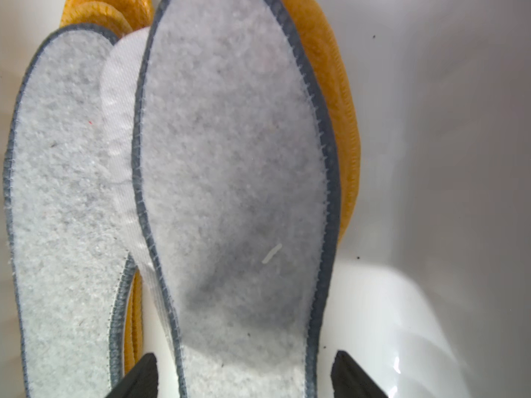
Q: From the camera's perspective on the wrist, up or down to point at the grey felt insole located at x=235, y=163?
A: Up
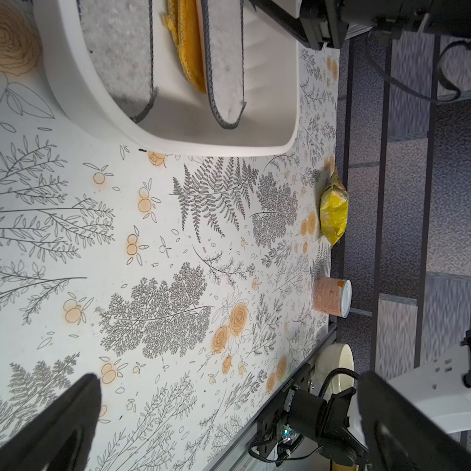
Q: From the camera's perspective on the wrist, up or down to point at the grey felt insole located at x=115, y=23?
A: Up
